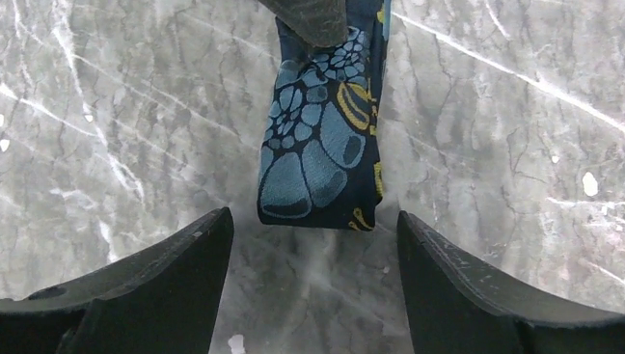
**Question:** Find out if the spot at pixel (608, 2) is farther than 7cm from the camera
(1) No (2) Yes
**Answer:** (2)

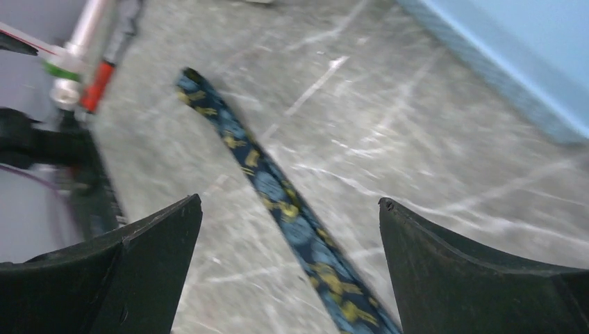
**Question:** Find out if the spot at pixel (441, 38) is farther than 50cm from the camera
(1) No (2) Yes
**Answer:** (1)

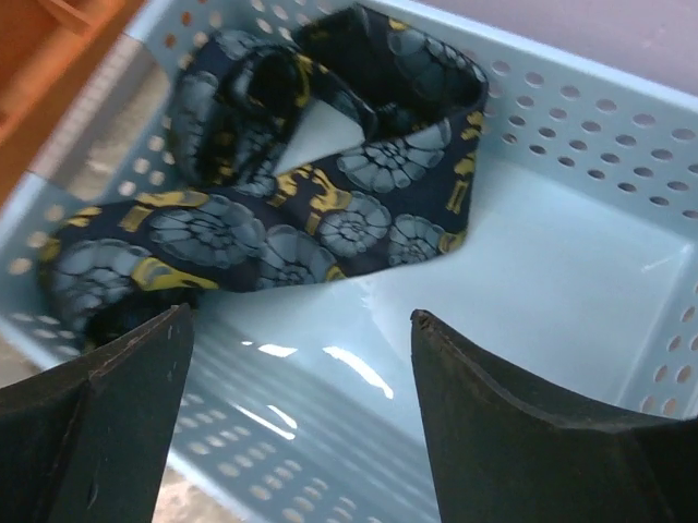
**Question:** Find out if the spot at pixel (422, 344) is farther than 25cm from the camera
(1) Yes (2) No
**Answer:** (2)

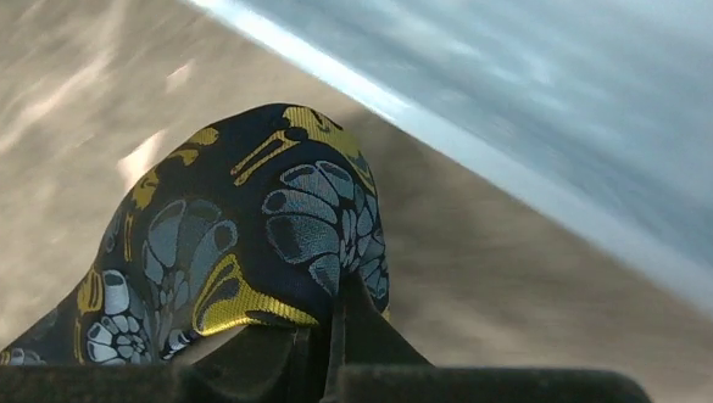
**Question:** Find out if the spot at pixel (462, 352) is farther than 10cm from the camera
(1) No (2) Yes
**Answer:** (2)

